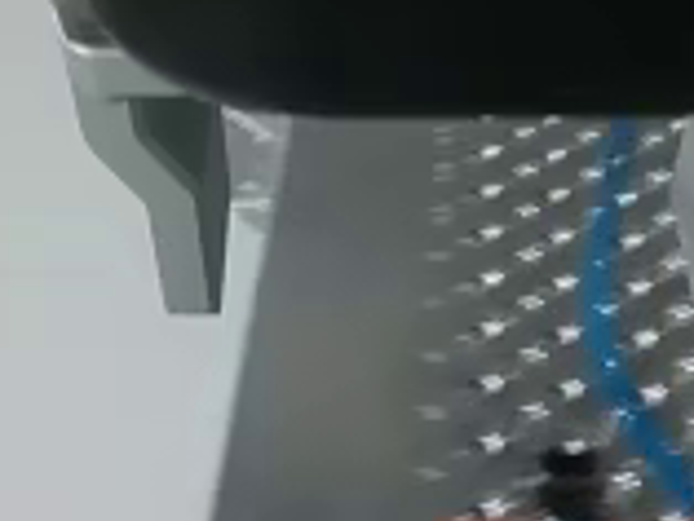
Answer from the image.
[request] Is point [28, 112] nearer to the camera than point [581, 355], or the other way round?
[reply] Point [581, 355] is closest.
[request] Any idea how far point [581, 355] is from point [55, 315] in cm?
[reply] They're about 14.9 cm apart.
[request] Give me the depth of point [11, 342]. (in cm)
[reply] 37.7 cm or so.
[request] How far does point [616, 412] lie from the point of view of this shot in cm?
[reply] The camera is 32.8 cm from point [616, 412].
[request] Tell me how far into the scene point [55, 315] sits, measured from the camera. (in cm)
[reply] Estimated at 38.4 cm.
